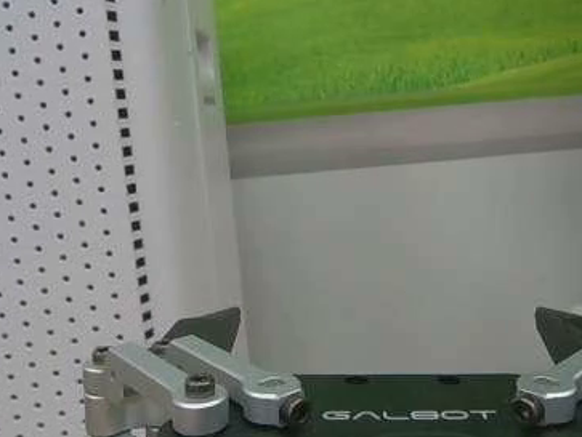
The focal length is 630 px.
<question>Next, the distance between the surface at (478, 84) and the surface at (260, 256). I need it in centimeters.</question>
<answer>43.6</answer>
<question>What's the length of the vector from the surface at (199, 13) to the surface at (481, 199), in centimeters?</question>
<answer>55.0</answer>
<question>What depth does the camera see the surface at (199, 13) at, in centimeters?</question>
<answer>63.4</answer>
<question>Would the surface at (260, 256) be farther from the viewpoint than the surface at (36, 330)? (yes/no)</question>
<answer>yes</answer>
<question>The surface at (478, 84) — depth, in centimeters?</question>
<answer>94.5</answer>
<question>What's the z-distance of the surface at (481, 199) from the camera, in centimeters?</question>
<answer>97.8</answer>
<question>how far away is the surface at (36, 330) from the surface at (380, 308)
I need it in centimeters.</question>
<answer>62.6</answer>
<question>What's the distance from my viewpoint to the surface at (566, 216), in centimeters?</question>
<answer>97.1</answer>
